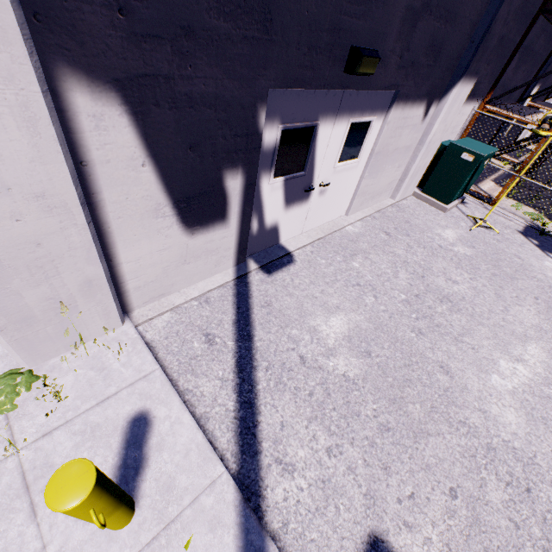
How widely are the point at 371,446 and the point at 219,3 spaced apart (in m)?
4.35

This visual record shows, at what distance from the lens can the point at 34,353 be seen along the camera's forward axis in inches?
107

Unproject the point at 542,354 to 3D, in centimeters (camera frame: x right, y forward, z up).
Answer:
(429, 445, -126)

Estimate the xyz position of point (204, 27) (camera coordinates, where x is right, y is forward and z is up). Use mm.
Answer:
(-571, 2215, 1997)

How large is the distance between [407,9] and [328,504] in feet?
19.3

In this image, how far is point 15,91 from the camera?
1597 mm

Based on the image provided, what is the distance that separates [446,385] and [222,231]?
3689 mm

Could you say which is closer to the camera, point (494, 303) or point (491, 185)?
point (494, 303)

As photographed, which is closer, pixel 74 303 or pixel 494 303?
pixel 74 303

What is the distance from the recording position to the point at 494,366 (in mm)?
4090

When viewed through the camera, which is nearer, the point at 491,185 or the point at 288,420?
the point at 288,420

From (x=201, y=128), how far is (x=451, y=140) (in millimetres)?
8394

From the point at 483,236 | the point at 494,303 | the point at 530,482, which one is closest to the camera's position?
the point at 530,482

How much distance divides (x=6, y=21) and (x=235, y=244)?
3.00m

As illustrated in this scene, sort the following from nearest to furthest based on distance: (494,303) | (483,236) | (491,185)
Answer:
(494,303) < (483,236) < (491,185)

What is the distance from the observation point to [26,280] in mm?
2266

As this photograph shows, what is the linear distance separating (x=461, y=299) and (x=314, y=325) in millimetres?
3031

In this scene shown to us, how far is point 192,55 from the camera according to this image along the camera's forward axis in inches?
89.7

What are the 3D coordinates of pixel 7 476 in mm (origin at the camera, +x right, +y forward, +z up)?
(-2156, 2215, -1609)

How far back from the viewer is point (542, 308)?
5.33 m

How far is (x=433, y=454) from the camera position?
306 centimetres

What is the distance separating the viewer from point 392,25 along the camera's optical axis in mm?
3629

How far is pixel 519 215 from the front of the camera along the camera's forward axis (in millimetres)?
8500
